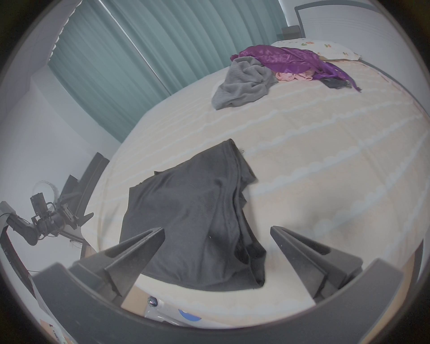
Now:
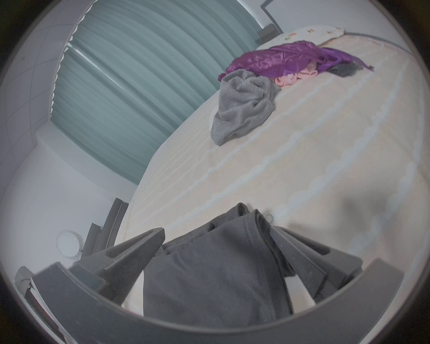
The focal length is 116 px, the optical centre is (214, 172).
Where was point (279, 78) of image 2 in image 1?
[279, 73]
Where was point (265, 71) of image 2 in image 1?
[270, 64]
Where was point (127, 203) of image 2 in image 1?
[108, 159]
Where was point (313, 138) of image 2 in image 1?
[284, 116]
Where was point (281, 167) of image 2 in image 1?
[258, 127]
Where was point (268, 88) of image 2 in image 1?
[267, 77]
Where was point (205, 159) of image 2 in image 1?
[202, 117]
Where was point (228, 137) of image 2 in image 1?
[225, 104]
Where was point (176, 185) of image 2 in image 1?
[171, 135]
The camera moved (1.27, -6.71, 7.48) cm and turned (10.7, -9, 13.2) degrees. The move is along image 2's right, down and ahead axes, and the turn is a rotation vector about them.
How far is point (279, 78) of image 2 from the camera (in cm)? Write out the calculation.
Same point in image 1: (279, 73)
Lens distortion: too large to triangulate
Depth ~ 25.5 cm
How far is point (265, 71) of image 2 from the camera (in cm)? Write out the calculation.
Same point in image 1: (270, 64)
Lens distortion: too large to triangulate
Depth ~ 24.8 cm
